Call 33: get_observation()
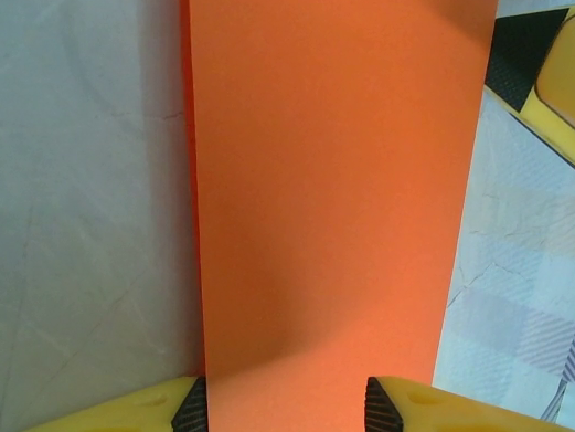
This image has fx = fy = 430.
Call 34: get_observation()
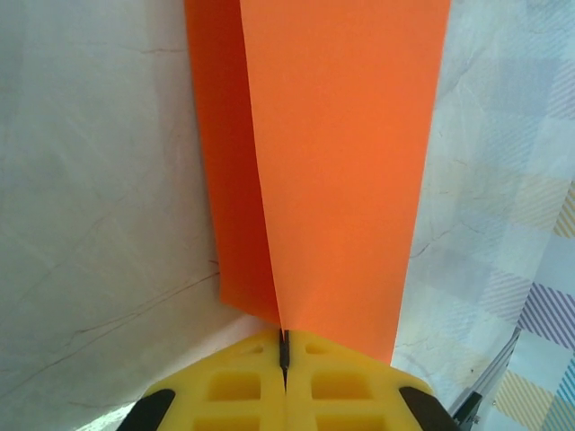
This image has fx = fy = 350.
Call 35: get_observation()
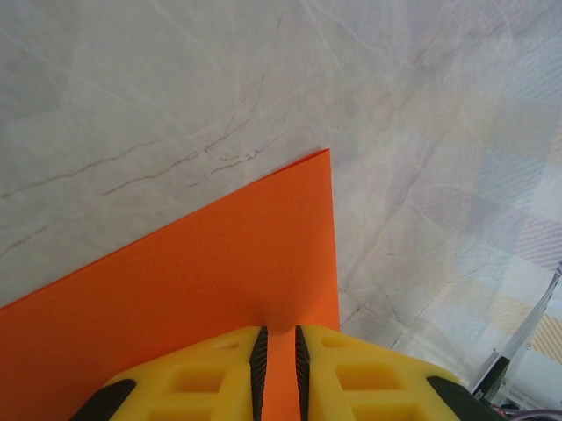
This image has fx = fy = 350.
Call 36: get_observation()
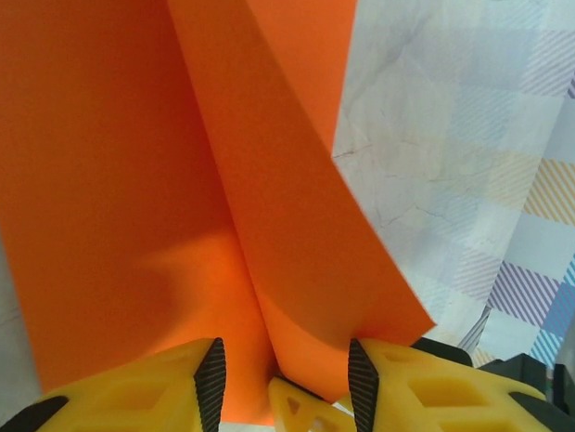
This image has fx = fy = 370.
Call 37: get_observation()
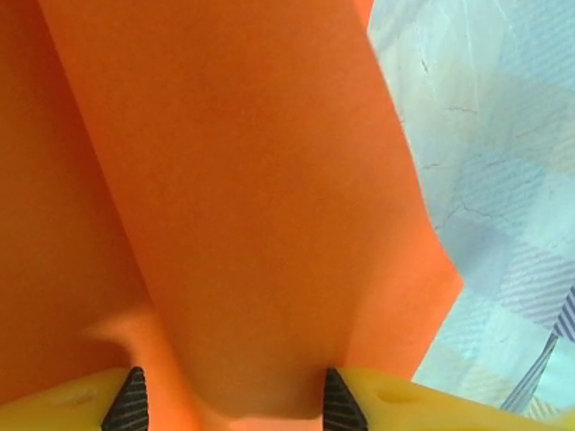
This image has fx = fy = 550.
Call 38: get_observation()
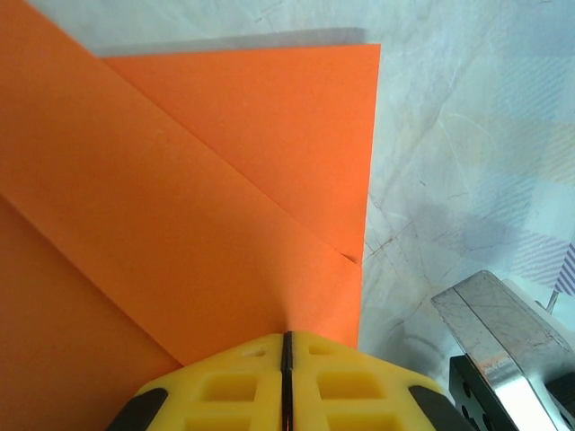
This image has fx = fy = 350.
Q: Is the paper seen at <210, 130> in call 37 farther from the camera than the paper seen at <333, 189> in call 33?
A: No
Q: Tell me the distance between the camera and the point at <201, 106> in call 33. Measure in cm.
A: ~8 cm
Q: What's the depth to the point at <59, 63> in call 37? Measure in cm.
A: ~6 cm
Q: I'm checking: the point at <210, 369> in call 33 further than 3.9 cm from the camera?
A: Yes
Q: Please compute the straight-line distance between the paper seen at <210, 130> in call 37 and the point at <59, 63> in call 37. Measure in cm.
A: ~2 cm
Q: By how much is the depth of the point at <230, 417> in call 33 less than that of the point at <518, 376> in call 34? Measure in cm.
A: 53 cm
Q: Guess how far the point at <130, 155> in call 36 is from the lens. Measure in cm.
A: ~8 cm
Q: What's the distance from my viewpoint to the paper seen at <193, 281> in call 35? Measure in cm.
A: ~7 cm
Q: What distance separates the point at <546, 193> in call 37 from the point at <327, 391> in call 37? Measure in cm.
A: ~25 cm
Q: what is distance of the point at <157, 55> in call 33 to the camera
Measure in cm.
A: ~7 cm
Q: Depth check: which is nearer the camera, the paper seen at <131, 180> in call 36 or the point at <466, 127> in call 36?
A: The paper seen at <131, 180> in call 36
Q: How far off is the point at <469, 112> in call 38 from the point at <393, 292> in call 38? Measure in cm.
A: ~7 cm
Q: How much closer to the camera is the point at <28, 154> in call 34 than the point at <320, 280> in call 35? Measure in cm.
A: 4 cm
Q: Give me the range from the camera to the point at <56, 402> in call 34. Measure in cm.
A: ~7 cm
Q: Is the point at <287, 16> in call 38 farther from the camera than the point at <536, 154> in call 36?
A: No
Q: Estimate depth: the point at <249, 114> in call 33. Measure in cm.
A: ~8 cm
